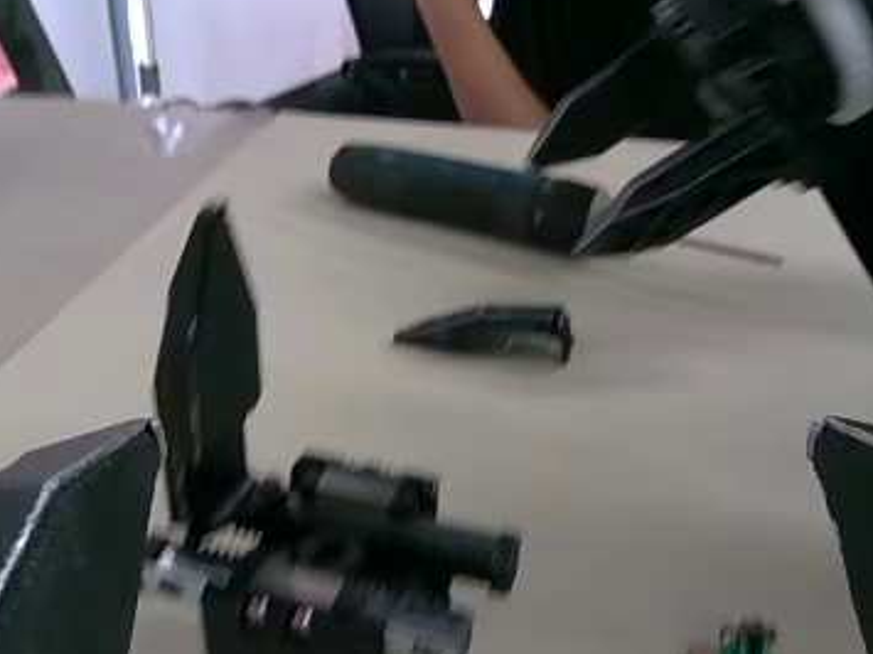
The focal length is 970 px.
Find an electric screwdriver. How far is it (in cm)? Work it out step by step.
Location: (463, 197)
Edges: (452, 230), (469, 160)
Size in the image = √((469 − 452)² + (230 − 160)²) = 72 px
Actual size ≈ 3.9 cm
Depth = focal length × actual size ÷ size in the image = 970 × 3.9 ÷ 72 = 52.5 cm
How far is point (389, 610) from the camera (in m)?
0.20
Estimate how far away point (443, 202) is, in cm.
54.1
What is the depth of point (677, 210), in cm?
33.7
